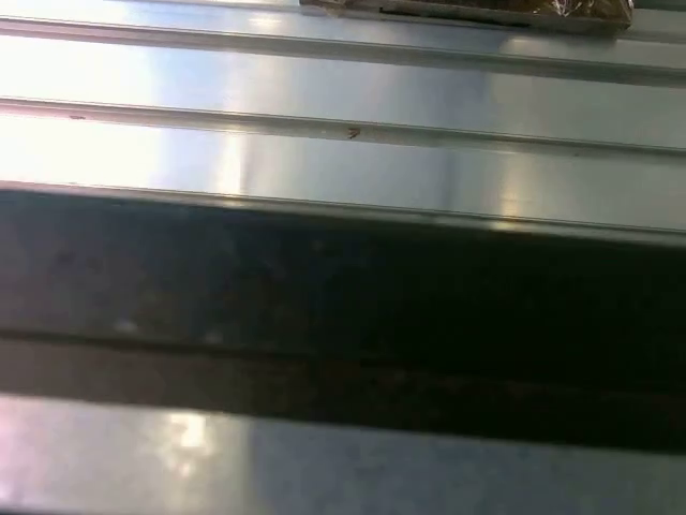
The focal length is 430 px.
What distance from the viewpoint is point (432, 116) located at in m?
0.205

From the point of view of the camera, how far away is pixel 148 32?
0.201m

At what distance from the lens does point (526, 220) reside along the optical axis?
0.659 ft

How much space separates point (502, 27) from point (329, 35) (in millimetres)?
86

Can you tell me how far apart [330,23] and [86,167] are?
13.6cm

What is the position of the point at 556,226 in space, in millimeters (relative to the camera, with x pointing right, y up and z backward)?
(103, 18, -202)

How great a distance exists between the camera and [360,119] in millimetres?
204

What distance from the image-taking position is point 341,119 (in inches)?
8.03

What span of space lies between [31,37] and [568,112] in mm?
260

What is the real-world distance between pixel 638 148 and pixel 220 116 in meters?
0.202

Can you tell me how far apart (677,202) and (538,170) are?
0.068 m

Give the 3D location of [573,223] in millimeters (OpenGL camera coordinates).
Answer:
(111, 19, -201)

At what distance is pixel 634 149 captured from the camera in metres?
0.205

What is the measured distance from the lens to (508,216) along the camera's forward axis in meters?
0.201

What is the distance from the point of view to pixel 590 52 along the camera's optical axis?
207mm

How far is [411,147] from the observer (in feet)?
0.674

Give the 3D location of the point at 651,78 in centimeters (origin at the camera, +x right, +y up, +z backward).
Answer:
(15.2, 9.0, -20.5)

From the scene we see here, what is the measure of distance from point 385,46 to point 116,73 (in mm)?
130
